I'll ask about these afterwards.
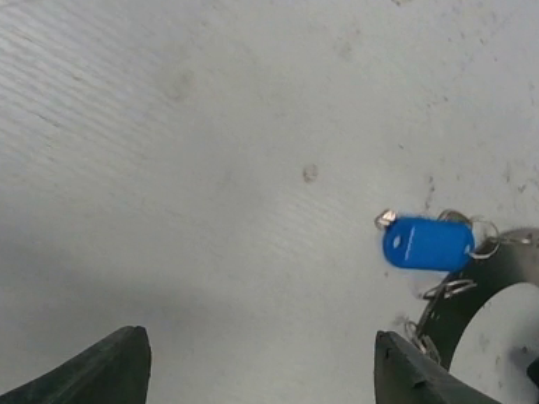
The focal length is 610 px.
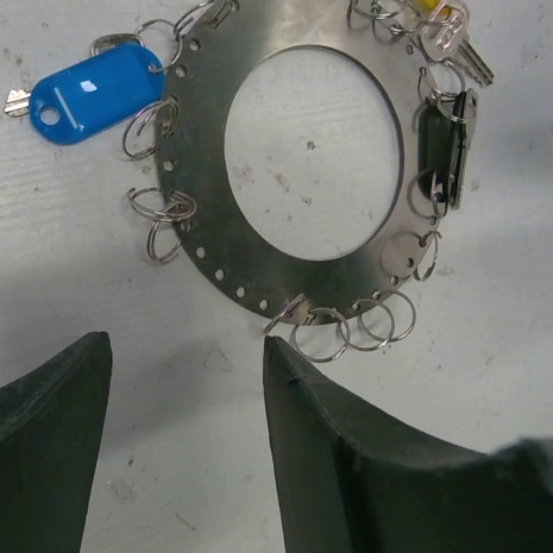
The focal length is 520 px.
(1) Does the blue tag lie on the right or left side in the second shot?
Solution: left
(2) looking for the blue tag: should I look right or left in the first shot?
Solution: right
